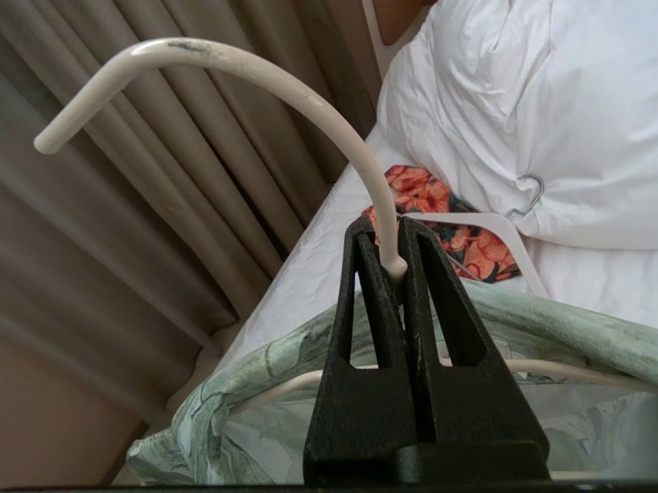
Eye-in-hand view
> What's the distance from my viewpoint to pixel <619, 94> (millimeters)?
Roughly 682 mm.
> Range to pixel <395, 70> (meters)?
1.184 m from the camera.
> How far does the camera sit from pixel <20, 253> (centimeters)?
I'd estimate 137.5 cm.
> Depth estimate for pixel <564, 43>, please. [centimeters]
Roughly 74.3 cm from the viewpoint.
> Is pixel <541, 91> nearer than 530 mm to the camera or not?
no
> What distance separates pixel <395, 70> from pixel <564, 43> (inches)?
Close to 20.2 in.
